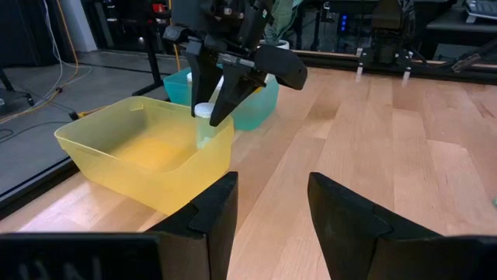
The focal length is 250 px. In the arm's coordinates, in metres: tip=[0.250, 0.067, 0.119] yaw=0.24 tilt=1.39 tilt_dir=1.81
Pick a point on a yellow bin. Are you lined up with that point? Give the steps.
Yellow bin: pixel (130, 145)
Going straight down, the gripper lands: below the image
Offset right in the image ~ -0.196 m
Offset up in the image ~ 0.246 m
Image right, in the arm's axes = (cos(yaw), sin(yaw)) = (cos(0.24), sin(0.24)) = (0.971, 0.238)
Image up, in the arm's axes = (-sin(yaw), cos(yaw)) = (-0.238, 0.971)
Move = offset right * image right + offset up * image up = -0.196 * (0.971, 0.238) + 0.246 * (-0.238, 0.971) = (-0.249, 0.192) m
Goal = tip + move = (0.250, 0.067) + (-0.249, 0.192) = (0.001, 0.259) m
Length of the move = sqrt((-0.249)**2 + 0.192**2) = 0.314 m
Lined up (within 0.02 m)? 0.314 >= 0.02, so no
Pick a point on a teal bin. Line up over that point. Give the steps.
Teal bin: pixel (254, 110)
Going straight down, the gripper lands: below the image
Offset right in the image ~ -0.005 m
Offset up in the image ~ 0.279 m
Image right, in the arm's axes = (cos(yaw), sin(yaw)) = (cos(0.24), sin(0.24)) = (0.971, 0.238)
Image up, in the arm's axes = (-sin(yaw), cos(yaw)) = (-0.238, 0.971)
Move = offset right * image right + offset up * image up = -0.005 * (0.971, 0.238) + 0.279 * (-0.238, 0.971) = (-0.071, 0.270) m
Goal = tip + move = (0.250, 0.067) + (-0.071, 0.270) = (0.179, 0.337) m
Length of the move = sqrt((-0.071)**2 + 0.270**2) = 0.279 m
Lined up already (within 0.02 m)? 0.279 >= 0.02, so no
